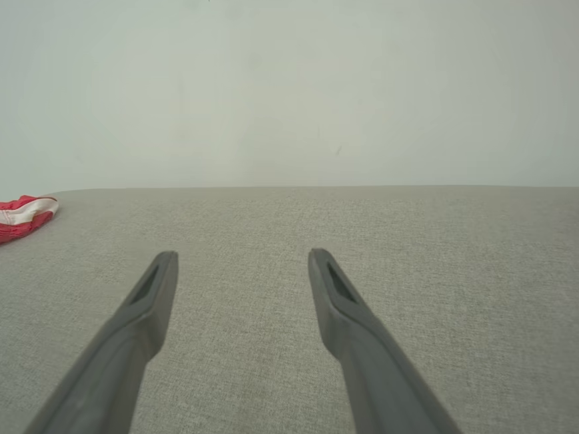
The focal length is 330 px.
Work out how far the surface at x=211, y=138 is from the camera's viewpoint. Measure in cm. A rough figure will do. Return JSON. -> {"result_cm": 60}
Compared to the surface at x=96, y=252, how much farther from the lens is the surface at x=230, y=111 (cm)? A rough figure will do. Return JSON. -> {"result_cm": 26}
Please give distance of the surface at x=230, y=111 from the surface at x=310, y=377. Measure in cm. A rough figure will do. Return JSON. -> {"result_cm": 49}
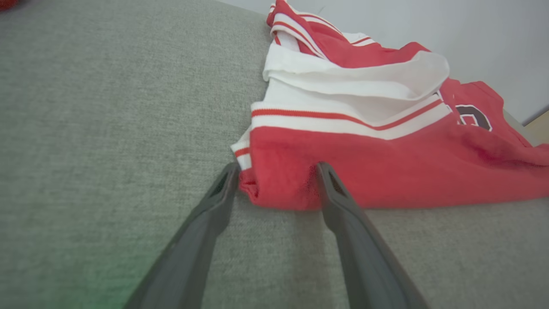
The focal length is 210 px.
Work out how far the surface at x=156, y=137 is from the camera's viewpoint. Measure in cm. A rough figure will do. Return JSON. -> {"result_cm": 10}
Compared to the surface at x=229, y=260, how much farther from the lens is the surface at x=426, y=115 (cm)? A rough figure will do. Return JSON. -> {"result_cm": 6}
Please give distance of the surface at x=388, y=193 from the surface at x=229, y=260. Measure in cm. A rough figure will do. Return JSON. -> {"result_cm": 10}
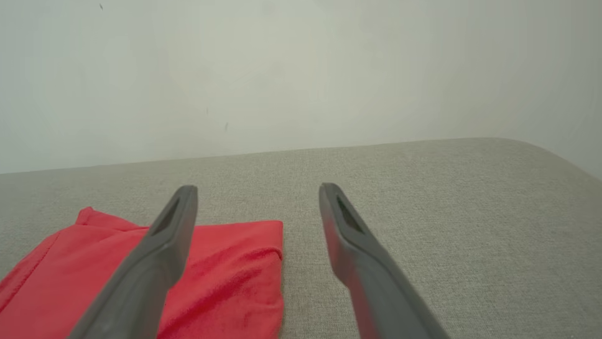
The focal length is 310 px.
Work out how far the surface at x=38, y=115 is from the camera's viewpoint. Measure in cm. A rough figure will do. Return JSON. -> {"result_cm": 58}
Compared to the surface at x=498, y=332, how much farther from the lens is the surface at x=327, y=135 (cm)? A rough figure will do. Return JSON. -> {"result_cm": 42}
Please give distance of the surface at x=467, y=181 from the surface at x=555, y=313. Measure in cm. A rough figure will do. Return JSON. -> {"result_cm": 17}
